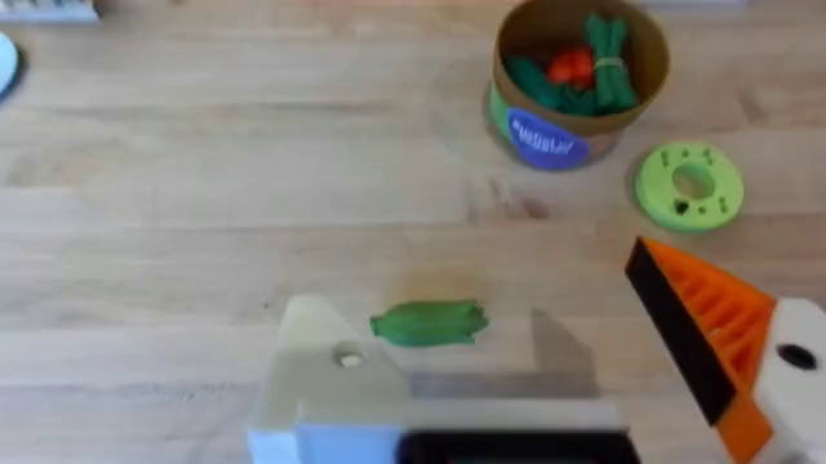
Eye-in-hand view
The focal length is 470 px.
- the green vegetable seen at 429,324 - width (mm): 35
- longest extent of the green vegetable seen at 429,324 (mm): 93
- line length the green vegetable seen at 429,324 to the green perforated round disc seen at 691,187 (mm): 276
